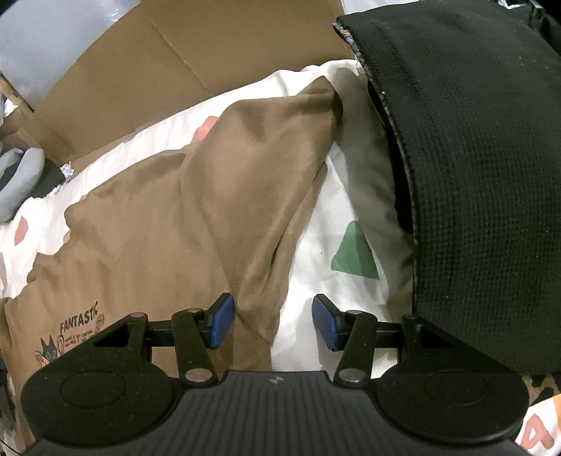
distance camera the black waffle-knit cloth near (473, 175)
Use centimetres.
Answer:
Roughly 8.3 centimetres.
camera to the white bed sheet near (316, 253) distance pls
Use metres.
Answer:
That's 0.180 metres.
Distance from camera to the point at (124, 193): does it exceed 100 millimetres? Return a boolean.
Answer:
True
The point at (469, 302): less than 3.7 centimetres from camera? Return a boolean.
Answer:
False
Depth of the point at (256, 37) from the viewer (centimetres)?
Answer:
25.5 centimetres or so.
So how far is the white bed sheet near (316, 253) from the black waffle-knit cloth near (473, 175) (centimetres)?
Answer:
roughly 11.7 centimetres
